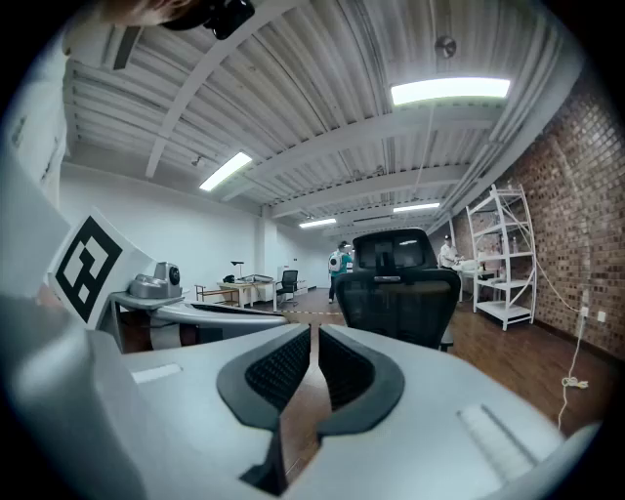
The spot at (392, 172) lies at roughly 2.92 m from the camera.
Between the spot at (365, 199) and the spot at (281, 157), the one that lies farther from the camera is the spot at (365, 199).
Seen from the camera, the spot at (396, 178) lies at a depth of 2.90 m.
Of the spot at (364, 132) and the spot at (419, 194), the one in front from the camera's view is the spot at (364, 132).
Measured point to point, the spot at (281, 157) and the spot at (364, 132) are 1.43 m apart.
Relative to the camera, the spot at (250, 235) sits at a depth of 4.20 m.
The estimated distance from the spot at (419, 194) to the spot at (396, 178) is 1.60 m.
